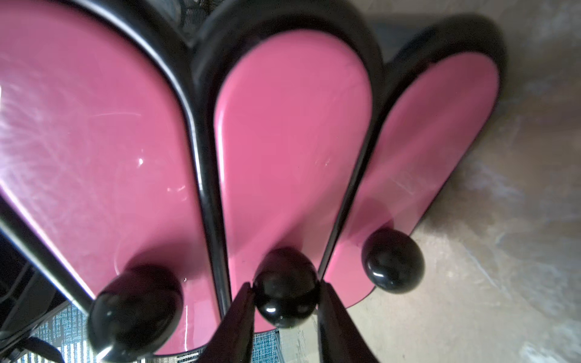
The picture puts the surface at x=270, y=118 at a depth of 6 cm.
Relative to the camera, the surface at x=453, y=235 sits at a depth of 11 cm.
The distance separating the surface at x=227, y=184 and the surface at x=259, y=174 is roughly 1 cm.
Of the surface at x=364, y=293 and the surface at x=259, y=174, the one farther from the camera is the surface at x=364, y=293.
Of the two, the surface at x=227, y=184 and the surface at x=403, y=217, the one nearest the camera is the surface at x=227, y=184.
The estimated depth of the surface at x=386, y=304 from the camera is 17 cm.
